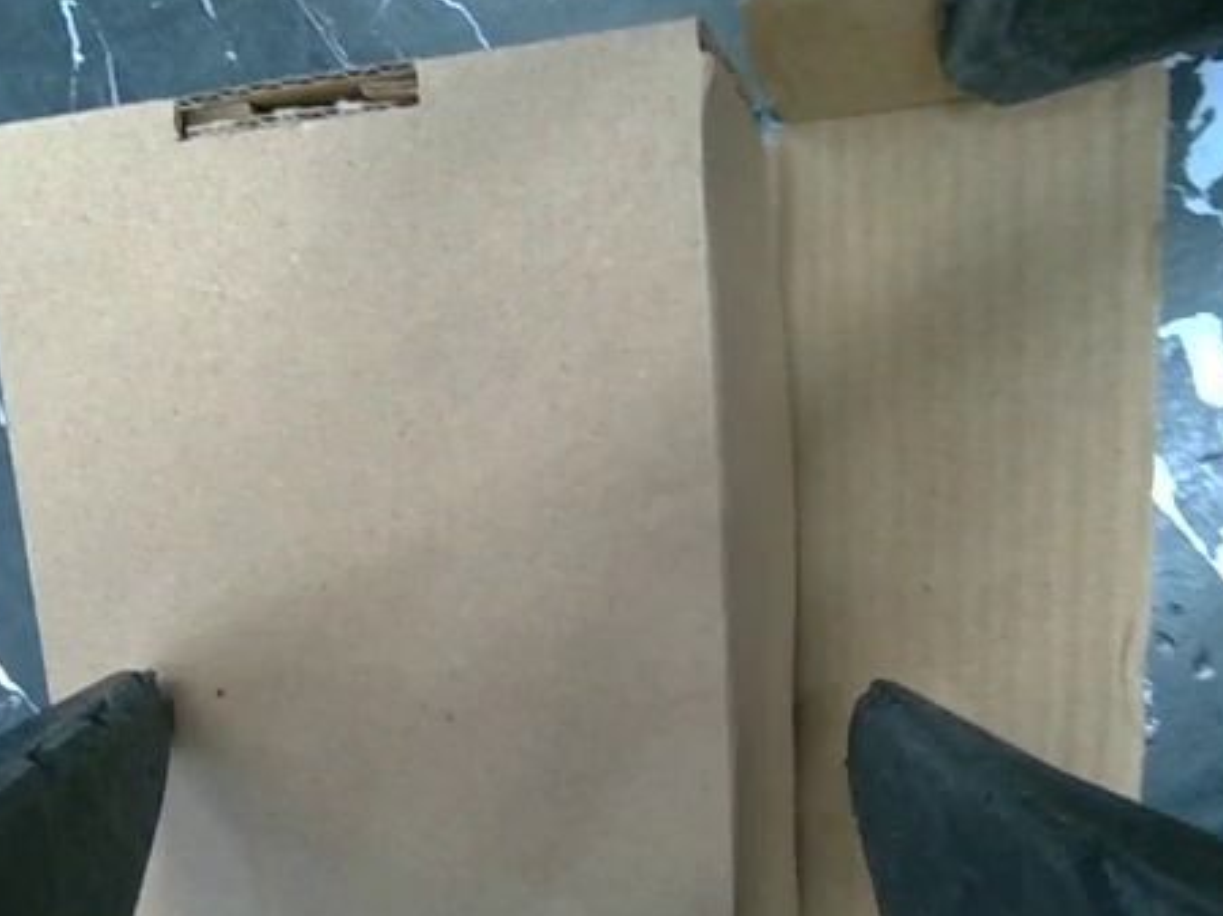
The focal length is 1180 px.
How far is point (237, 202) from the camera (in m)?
0.13
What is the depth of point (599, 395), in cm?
12.6
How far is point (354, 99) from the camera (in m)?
0.13
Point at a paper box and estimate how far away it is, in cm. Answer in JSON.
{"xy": [580, 414], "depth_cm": 12.7}
